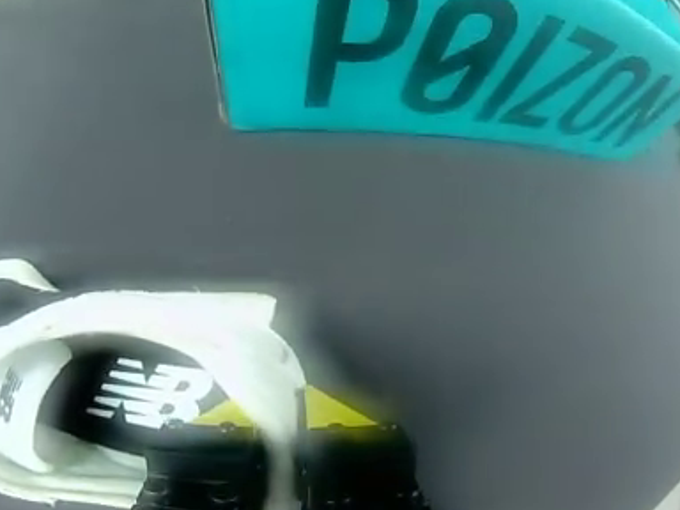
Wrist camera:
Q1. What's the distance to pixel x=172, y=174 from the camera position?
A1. Depth: 22 centimeters.

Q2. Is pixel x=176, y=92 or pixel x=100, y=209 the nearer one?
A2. Pixel x=100, y=209, I think.

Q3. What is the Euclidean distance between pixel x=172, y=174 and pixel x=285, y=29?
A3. roughly 12 centimeters

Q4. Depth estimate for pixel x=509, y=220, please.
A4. 25 centimeters.

